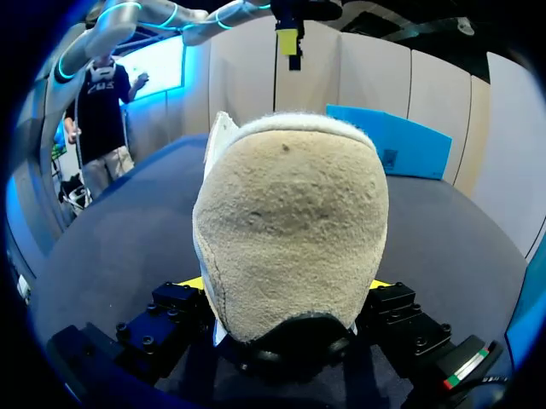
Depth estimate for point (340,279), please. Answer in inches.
Approximately 2.0 in.
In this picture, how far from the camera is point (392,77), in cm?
Approximately 124.8 cm.
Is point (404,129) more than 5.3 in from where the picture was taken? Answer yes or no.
Yes.
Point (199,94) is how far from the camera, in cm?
Approximately 145.8 cm.
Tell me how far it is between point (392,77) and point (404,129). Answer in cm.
Approximately 177.8 cm.
